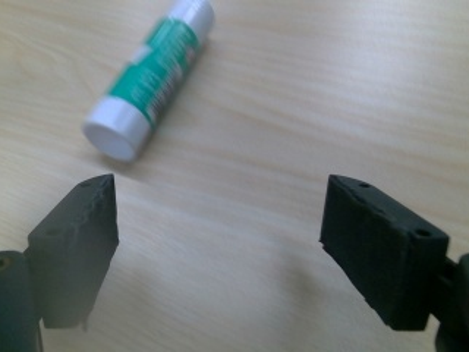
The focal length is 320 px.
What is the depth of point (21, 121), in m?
0.161
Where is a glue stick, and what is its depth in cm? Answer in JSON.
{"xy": [122, 121], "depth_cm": 13.1}
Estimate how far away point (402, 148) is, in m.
0.149
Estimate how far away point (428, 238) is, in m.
0.063
